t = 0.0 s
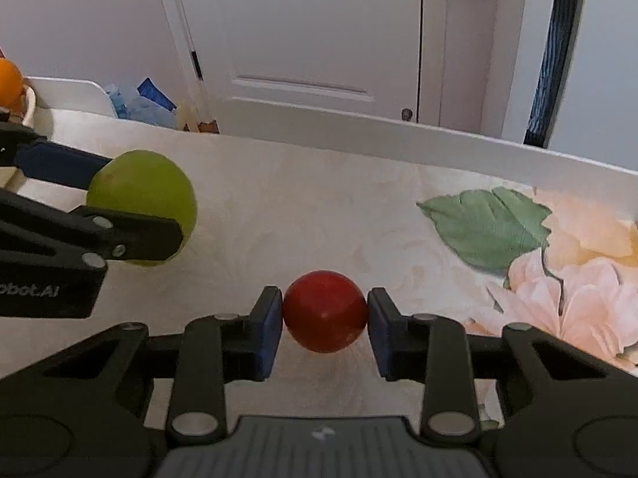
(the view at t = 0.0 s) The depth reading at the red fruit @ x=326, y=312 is 13.5 centimetres.
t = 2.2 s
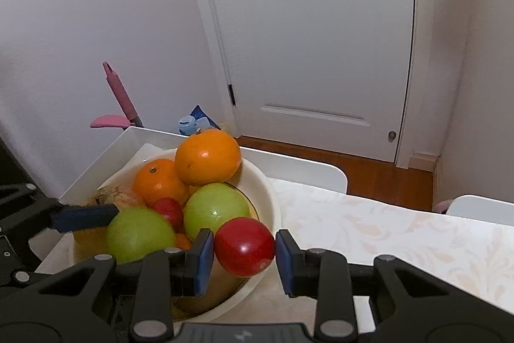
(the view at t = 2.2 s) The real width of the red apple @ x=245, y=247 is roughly 2.7 centimetres.
